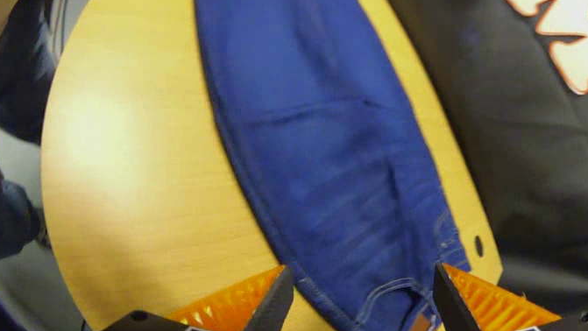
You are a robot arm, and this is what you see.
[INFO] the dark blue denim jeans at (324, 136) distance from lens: 11.2in
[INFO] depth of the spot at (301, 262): 8.7in
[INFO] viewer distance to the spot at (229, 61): 9.4in
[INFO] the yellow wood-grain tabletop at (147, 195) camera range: 6.7in
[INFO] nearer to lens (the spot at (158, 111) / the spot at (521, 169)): the spot at (158, 111)
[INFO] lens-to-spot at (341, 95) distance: 12.8in
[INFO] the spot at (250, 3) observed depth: 10.8in
